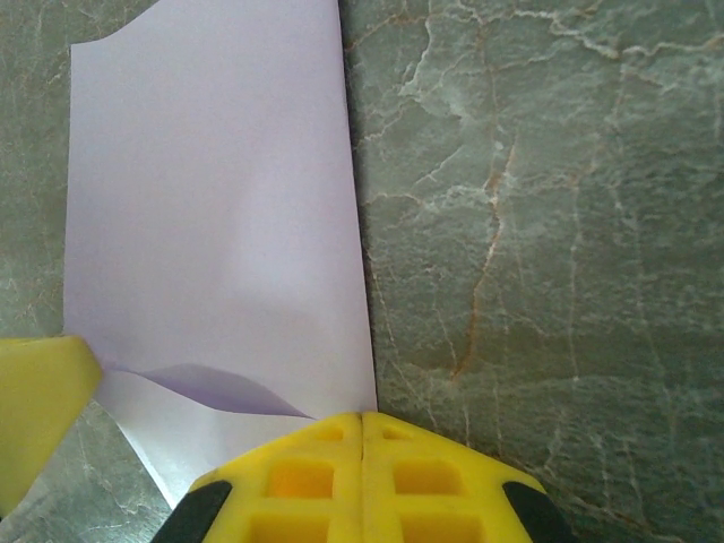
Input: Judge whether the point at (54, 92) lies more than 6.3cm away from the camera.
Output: yes
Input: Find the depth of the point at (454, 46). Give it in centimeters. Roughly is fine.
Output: 7cm
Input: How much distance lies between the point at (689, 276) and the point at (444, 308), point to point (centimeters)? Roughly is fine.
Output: 4cm
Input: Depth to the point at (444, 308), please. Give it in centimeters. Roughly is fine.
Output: 8cm
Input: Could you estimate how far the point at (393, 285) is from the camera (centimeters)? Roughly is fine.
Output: 9cm
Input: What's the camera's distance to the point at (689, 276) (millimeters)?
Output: 60mm
